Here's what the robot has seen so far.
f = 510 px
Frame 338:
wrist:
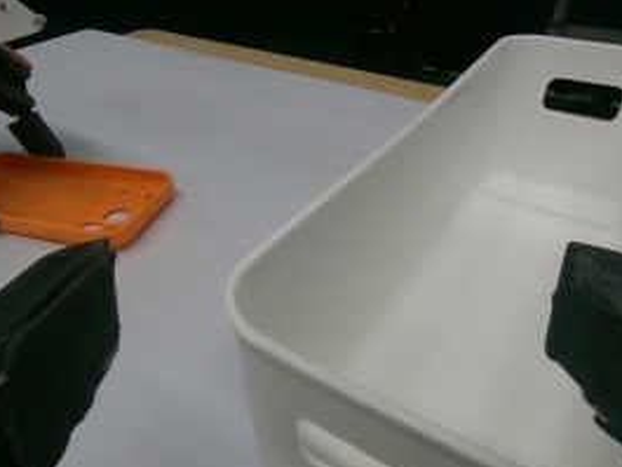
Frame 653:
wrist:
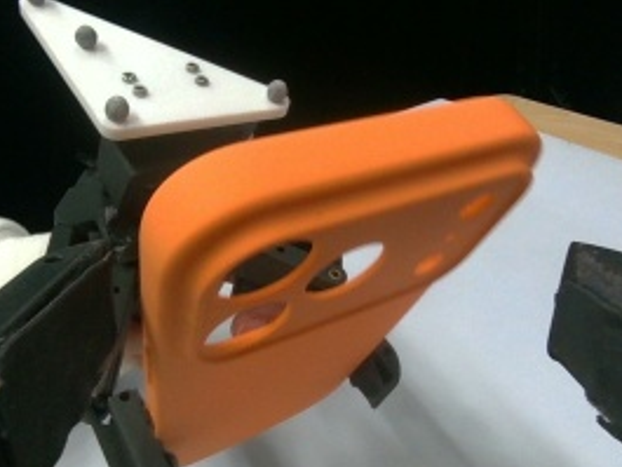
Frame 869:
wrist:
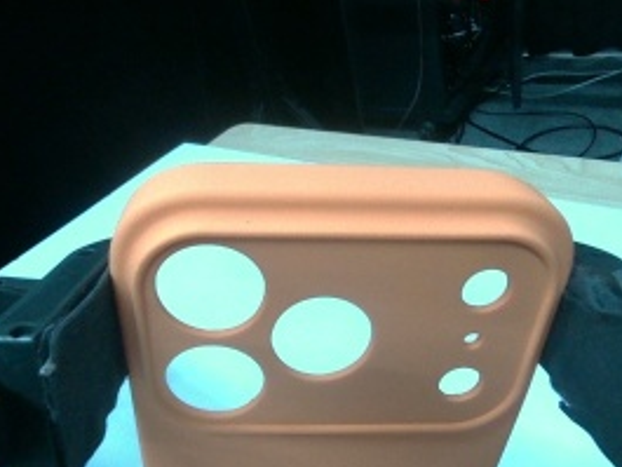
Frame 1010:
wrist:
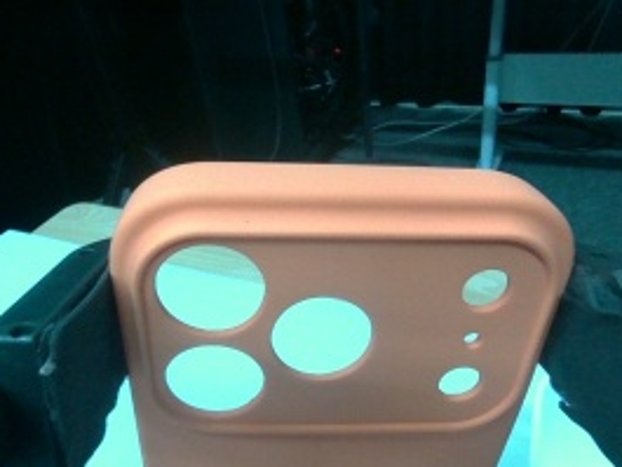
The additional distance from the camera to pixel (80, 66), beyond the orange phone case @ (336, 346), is 100.9 centimeters.
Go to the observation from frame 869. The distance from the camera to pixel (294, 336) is 34.3 centimeters.
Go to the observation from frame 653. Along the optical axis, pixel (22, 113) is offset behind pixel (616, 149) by 34.0 centimeters.
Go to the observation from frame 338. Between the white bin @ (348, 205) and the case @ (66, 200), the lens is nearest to the white bin.
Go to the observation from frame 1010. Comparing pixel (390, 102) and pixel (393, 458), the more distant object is pixel (390, 102).
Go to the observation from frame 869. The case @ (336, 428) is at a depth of 9.1 centimeters.
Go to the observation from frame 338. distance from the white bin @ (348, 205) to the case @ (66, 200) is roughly 23.4 centimeters
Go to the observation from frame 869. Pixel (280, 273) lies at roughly 7.7 centimeters from the camera.
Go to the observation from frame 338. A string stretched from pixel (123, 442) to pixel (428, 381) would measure 12.7 centimeters.
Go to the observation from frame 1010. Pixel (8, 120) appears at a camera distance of 121.8 centimeters.
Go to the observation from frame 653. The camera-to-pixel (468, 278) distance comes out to 36.4 centimeters.
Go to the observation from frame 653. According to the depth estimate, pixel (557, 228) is 39.7 centimeters from the camera.
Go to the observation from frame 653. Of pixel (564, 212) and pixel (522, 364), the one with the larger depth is pixel (564, 212).
